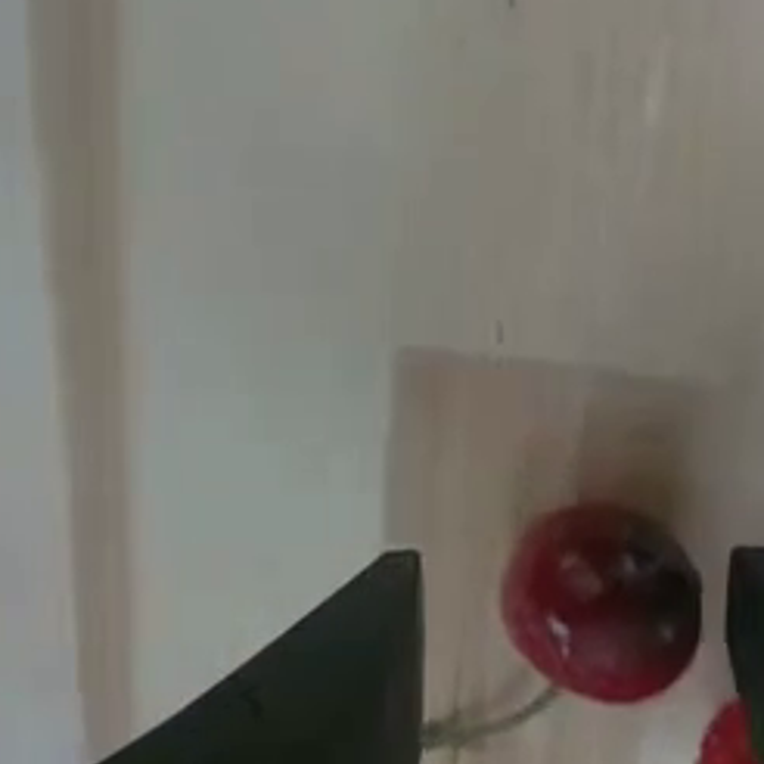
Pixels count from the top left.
**Give your best guess for how wide the red cherry is. Answer in metres. Round it.**
0.02 meters

**the depth at the red cherry in metres? Round it.**
0.11 meters

